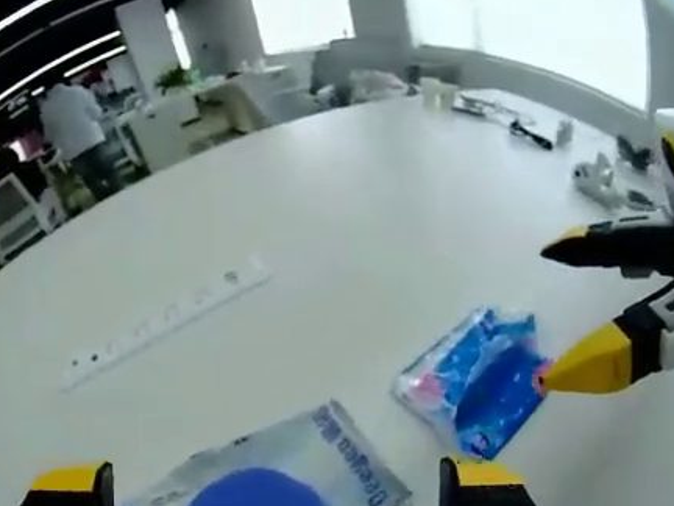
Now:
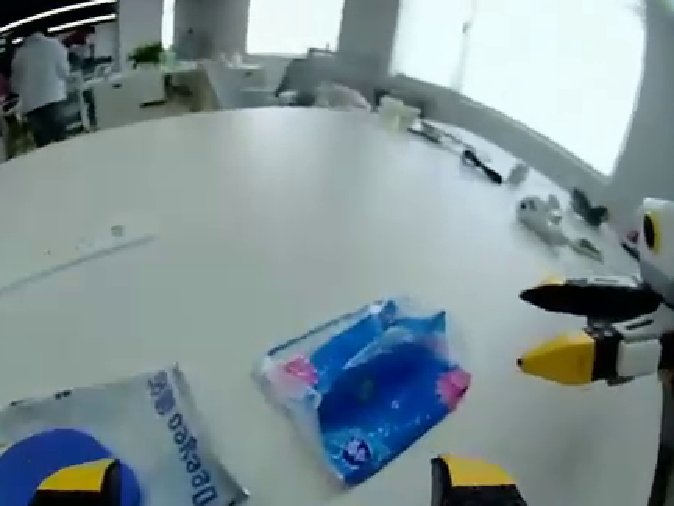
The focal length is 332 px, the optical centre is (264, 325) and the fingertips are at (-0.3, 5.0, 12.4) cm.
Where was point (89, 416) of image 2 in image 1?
[269, 454]
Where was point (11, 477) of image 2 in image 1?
out of view
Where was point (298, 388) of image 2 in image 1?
[433, 401]
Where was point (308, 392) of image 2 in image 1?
[443, 405]
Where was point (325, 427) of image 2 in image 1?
[459, 430]
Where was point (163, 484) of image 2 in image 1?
[342, 496]
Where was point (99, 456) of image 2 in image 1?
[283, 484]
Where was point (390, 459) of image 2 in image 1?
[504, 446]
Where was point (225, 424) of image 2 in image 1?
[384, 439]
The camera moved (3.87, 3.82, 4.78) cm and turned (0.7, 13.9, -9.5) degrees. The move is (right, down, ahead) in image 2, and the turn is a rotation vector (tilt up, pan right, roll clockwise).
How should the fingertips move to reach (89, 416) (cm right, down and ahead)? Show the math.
Same point in image 1: (269, 454)
Lens distortion: too large to triangulate
Depth by eye ≈ 18.1 cm
Right of the camera ≈ -10.9 cm
Down from the camera ≈ 5.7 cm
From the fingertips = (right, down, depth) - fingertips = (-10.9, 5.7, 18.1) - (-0.3, 5.0, 12.4) = (-10.6, 0.7, 5.7) cm
Would closing now pinch that exact spot? no
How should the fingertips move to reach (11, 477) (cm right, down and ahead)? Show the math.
Same point in image 1: out of view, so can't triangulate
Depth by eye ≈ 14.1 cm
Right of the camera ≈ -15.3 cm
Down from the camera ≈ 9.2 cm
From the fingertips = (right, down, depth) - fingertips = (-15.3, 9.2, 14.1) - (-0.3, 5.0, 12.4) = (-15.0, 4.2, 1.7) cm
Would closing now pinch that exact spot? no
